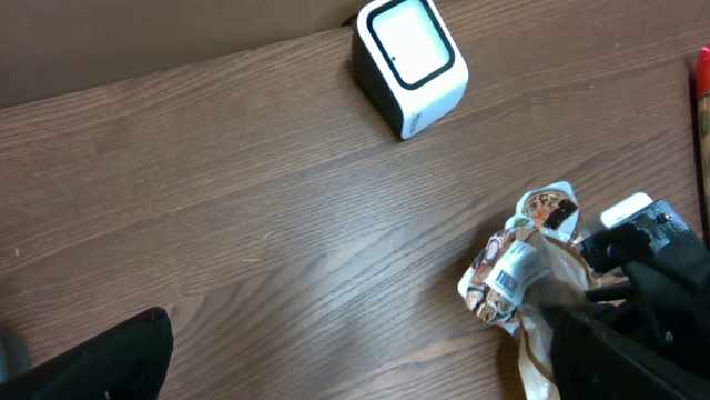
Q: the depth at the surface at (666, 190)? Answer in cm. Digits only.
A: 42.3
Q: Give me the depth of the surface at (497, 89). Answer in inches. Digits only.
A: 17.4
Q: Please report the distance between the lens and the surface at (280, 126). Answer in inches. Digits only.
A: 15.7
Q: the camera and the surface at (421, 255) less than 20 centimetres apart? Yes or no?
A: no
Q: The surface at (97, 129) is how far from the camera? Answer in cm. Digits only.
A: 37.8
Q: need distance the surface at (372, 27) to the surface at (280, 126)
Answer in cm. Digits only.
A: 14.2
